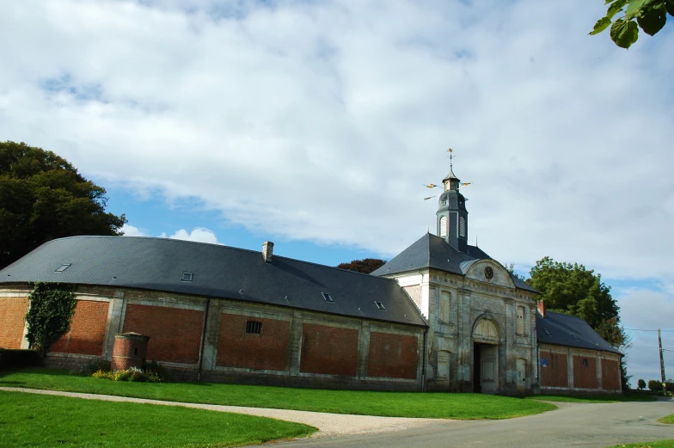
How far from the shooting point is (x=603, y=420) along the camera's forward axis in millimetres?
21469

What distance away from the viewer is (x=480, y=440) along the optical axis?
13.7 metres

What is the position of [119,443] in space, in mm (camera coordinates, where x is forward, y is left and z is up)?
(11039, 4447, -4473)

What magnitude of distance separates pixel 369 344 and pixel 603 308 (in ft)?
129

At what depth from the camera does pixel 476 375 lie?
132 ft

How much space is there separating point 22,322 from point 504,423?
73.2ft

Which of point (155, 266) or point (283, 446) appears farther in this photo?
point (155, 266)

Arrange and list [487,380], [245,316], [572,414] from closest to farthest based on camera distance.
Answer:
[572,414], [245,316], [487,380]

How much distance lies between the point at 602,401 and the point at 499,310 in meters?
9.64

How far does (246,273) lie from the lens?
30.5 metres

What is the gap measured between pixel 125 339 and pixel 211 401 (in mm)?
7142

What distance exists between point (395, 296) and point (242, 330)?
1222 cm

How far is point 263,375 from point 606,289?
1874 inches

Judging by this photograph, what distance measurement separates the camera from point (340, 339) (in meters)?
31.1

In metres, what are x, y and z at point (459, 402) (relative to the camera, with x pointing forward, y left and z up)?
(26.12, -5.92, -8.64)

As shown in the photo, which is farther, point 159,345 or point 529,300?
point 529,300

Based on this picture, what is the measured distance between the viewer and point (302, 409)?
19328mm

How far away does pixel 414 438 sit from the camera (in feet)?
44.5

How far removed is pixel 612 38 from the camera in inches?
162

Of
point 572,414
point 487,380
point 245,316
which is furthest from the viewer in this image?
point 487,380

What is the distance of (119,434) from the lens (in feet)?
38.8

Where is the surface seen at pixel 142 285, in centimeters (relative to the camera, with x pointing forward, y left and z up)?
(2666, 959, -305)

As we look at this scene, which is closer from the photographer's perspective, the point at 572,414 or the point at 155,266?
the point at 572,414
